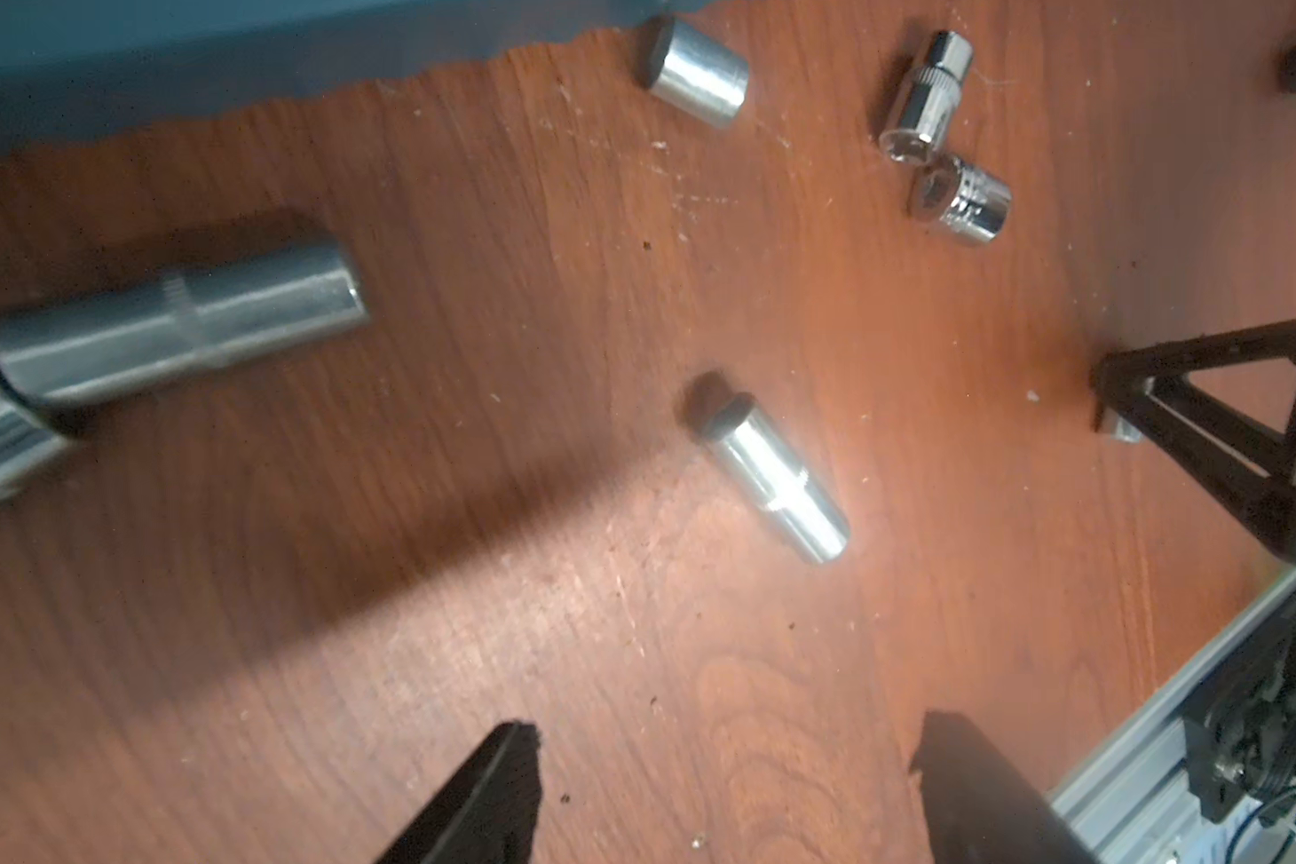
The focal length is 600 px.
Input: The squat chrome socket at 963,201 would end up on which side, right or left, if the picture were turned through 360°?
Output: right
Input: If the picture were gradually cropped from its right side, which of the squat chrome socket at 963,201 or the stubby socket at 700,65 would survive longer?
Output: the stubby socket
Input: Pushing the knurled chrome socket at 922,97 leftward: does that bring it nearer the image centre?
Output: yes
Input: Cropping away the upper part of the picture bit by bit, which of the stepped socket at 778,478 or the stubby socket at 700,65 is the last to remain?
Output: the stepped socket
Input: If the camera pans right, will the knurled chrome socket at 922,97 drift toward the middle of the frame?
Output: yes
